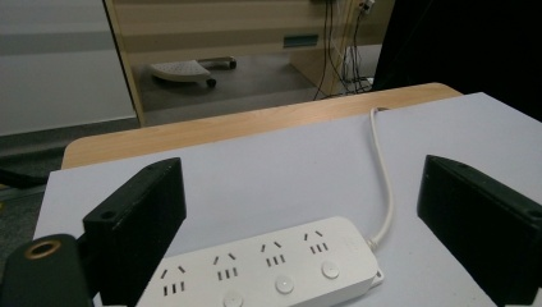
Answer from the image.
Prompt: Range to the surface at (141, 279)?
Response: 0.072 m

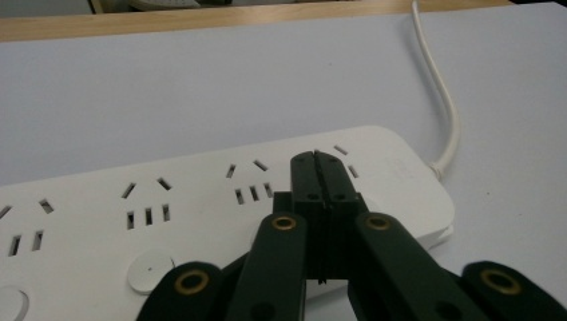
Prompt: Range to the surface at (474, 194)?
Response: 0.178 m

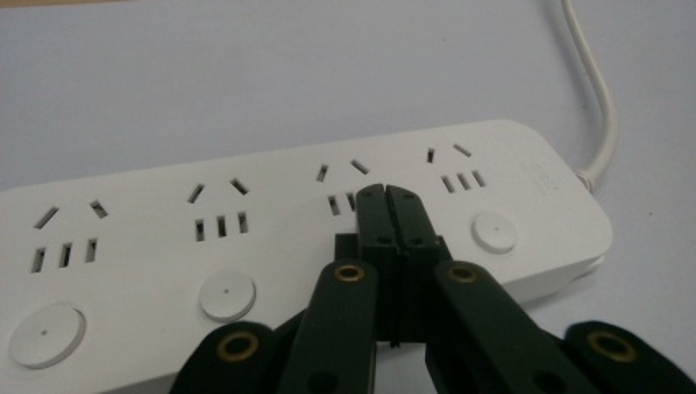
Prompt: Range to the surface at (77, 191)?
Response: 0.111 m

